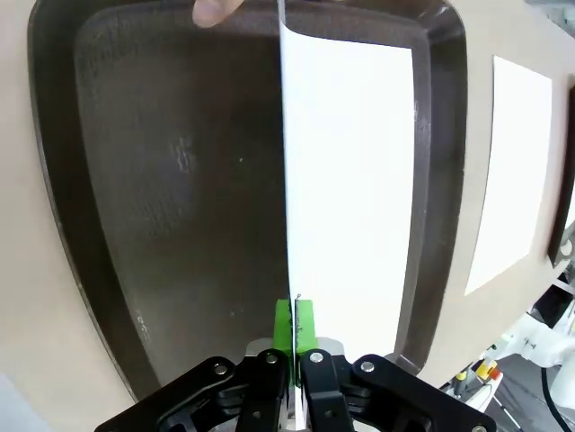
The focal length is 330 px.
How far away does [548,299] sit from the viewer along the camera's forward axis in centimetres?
201.6

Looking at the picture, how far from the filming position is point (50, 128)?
12.5cm

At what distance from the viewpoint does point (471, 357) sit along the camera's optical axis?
1.601 ft

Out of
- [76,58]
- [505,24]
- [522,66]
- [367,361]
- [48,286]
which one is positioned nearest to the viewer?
[367,361]

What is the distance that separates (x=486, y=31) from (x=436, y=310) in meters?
0.30

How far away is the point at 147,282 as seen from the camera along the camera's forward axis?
186 mm

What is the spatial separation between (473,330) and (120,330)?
0.49 metres

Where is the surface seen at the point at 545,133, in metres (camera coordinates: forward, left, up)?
(0.371, -0.401, 0.128)

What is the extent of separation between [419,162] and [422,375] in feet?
1.09

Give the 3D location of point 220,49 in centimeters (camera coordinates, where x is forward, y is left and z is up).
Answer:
(16.2, 3.6, 9.3)

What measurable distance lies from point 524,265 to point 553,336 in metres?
0.45

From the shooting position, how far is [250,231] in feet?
0.68

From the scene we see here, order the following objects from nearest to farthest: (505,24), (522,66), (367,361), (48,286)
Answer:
(367,361)
(48,286)
(505,24)
(522,66)

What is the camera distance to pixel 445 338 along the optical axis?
15.62 inches

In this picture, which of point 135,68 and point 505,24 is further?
point 505,24

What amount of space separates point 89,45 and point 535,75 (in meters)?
0.49

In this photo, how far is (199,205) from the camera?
0.613 ft

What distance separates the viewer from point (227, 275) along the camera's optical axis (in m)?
0.21

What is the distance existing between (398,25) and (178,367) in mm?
303

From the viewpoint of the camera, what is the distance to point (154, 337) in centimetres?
20.0

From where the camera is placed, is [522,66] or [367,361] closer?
[367,361]

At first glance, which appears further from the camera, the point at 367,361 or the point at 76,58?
the point at 76,58

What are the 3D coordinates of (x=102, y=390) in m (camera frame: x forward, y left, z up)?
(0.198, 0.142, -0.134)
